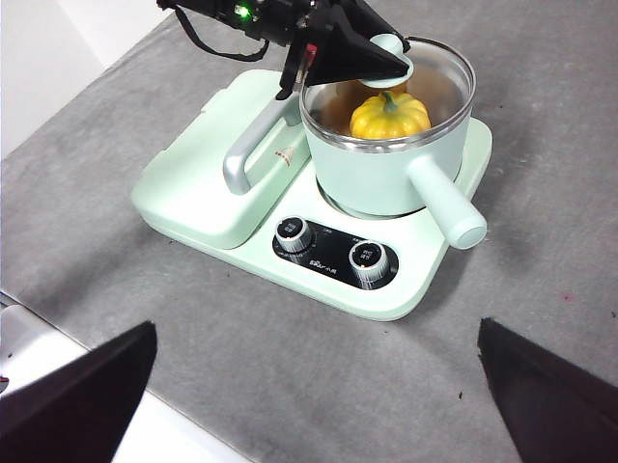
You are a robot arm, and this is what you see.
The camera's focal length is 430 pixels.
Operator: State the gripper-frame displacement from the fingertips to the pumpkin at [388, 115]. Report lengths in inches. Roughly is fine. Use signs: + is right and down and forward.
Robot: 3, -1, 13
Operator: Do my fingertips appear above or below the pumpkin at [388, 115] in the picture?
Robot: below
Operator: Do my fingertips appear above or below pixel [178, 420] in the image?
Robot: above
